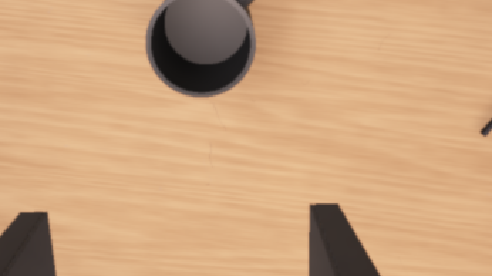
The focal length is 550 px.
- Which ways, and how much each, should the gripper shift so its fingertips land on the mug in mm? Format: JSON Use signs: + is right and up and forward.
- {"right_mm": 1, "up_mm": 1, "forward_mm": 300}
